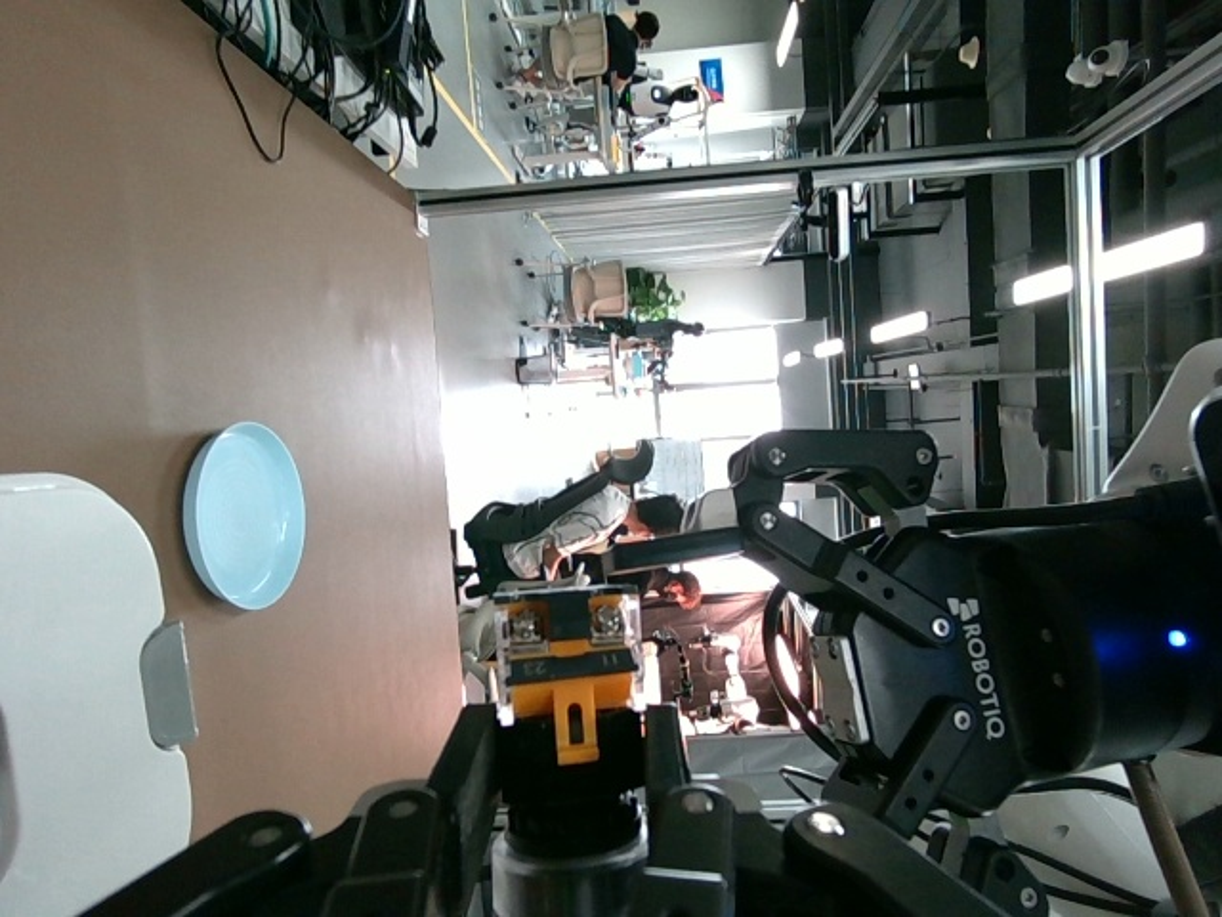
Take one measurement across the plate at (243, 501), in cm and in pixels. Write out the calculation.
Real size ≈ 18.4 cm
Opposite edges: (244, 423), (244, 608)
Size in the image = 608 - 423 = 185 px
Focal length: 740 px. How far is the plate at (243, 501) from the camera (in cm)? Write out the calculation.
Depth = focal length * real size / size in the image = 740 * 18.4 / 185 = 73.6 cm
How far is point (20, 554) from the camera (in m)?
0.314
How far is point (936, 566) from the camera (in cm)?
18.9
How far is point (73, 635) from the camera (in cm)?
33.6
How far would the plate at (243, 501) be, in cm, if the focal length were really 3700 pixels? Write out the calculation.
Depth = focal length * real size / size in the image = 3700 * 18.4 / 185 = 368.0 cm
